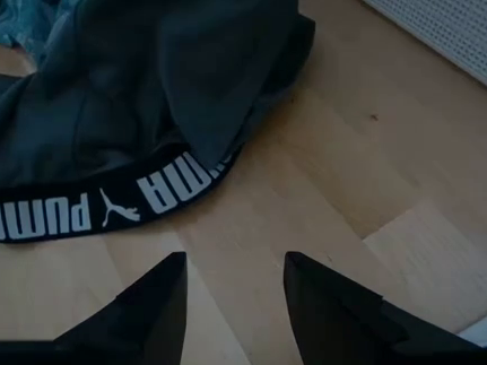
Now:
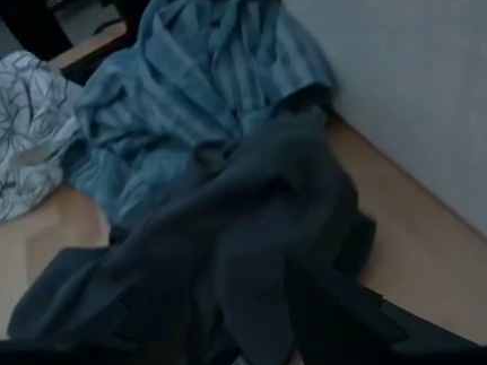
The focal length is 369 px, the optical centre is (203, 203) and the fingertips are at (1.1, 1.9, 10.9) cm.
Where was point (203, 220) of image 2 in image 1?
[141, 3]
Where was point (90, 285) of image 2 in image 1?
[21, 108]
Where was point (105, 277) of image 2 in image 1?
[37, 95]
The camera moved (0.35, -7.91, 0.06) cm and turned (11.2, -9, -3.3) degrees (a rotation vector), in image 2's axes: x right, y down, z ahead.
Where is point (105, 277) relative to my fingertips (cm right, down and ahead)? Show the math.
In image 1: (37, 95)
Lens distortion: small
With the camera's turn undone = (37, 95) rotated by (-11.2, 9, 3.3) degrees = (111, 167)
Shift in y = 167 - 277 = -110 px
Pixels from centre = 167 - 203 = -36 px
Depth = (focal length * move down - pixels from centre * move ahead) / shift = (369 * (-7.91) - (-36) * 0.06) / (-110) = (-2918.79 - (-2.16)) / (-110) = -2916.63 / (-110) = 26.5 cm
Right of the camera = (x - centre x) * depth / focal length = (105 - 203) * 26.5 / 369 = -7.0 cm
Down from the camera = (y - centre y) * depth / focal length = (277 - 203) * 26.5 / 369 = 5.3 cm
From the fingertips = (right, down, depth) - fingertips = (-7.0, 5.3, 26.5) - (1.1, 1.9, 10.9) = (-8.1, 3.4, 15.6) cm
Would the fingertips close on that exact spot? no
